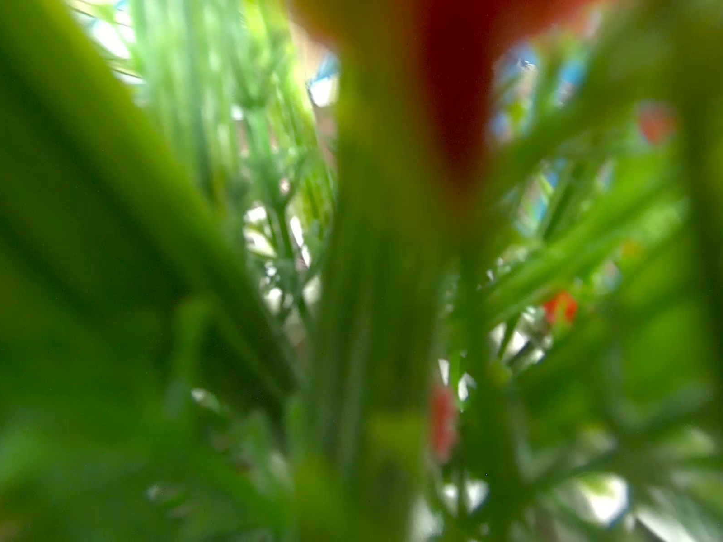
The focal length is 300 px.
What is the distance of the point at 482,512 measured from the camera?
6.7 cm

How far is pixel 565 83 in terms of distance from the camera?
4.4 cm

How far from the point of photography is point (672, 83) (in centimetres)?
3.7

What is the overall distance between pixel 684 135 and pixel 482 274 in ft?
0.10

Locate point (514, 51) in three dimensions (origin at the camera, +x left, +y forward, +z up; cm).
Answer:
(-2.2, 4.3, 3.0)

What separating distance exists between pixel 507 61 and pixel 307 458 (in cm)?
6.2

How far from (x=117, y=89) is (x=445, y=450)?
6.7cm

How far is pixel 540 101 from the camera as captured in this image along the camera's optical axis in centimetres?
4.7

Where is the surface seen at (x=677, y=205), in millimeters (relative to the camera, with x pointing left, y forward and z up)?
(-43, 39, 8)

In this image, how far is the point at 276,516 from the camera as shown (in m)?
0.07

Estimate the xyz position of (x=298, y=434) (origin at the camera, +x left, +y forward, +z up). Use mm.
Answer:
(10, 47, -23)

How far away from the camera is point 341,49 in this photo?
0.04 m

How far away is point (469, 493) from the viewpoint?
0.07 m

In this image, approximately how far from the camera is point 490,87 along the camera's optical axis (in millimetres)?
43

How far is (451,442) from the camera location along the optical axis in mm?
48

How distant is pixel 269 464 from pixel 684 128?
0.246 feet
